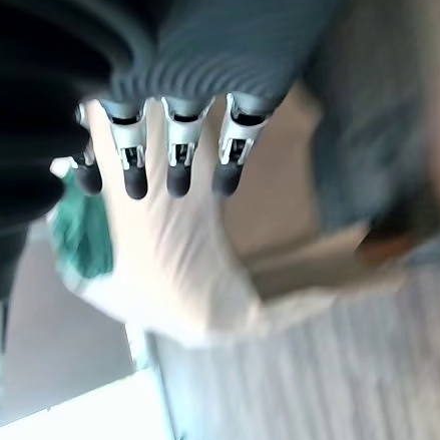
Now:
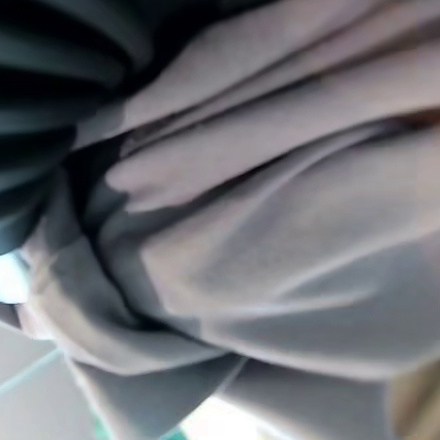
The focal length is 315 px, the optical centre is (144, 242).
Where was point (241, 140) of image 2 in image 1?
out of view
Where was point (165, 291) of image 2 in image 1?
out of view
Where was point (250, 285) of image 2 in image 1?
out of view
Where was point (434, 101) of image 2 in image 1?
out of view
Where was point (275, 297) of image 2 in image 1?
out of view
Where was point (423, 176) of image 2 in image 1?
out of view
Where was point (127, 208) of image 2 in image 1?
out of view
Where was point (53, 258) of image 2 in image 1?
out of view
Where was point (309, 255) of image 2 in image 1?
out of view
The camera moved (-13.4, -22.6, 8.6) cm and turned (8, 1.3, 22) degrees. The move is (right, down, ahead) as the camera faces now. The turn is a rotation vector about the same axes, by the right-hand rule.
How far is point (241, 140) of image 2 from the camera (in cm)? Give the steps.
Same point in image 1: out of view, so can't triangulate
Estimated depth ≈ 8.3 cm
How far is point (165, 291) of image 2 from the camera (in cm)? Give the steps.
Same point in image 1: out of view, so can't triangulate
Estimated depth ≈ 9.8 cm
